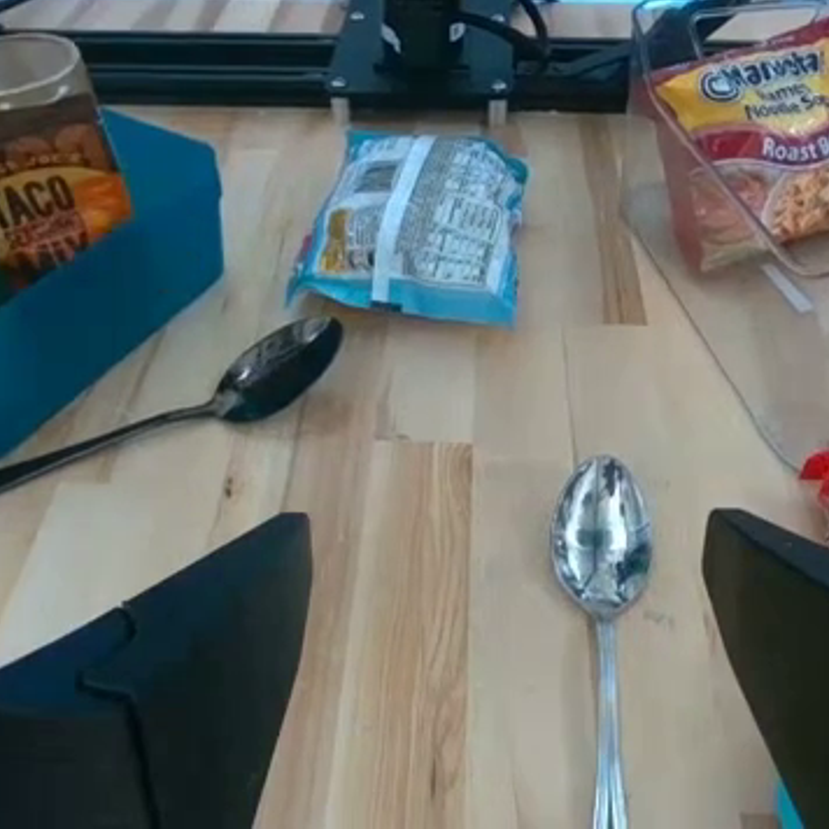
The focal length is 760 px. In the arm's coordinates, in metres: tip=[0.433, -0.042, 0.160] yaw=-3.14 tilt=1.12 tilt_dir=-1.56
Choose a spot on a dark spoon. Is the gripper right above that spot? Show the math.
Dark spoon: pixel (101, 445)
Where the gripper would land: below the image
Error right in the image ≈ -0.168 m
Error up in the image ≈ 0.158 m
Image right, in the arm's axes = (cos(yaw), sin(yaw)) = (cos(-3.14), sin(-3.14)) = (-1.000, -0.002)
Image up, in the arm's axes = (-sin(yaw), cos(yaw)) = (0.002, -1.000)
Move = error right × image right + error up × image up = -0.168 × (-1.000, -0.002) + 0.158 × (0.002, -1.000) = (0.168, -0.158) m
New position = tip + move = (0.433, -0.042) + (0.168, -0.158) = (0.601, -0.200) m
Length of the move = √(0.168² + (-0.158)²) = 0.231 m
Lined up (within 0.02 m)? 0.231 ≥ 0.02, so no
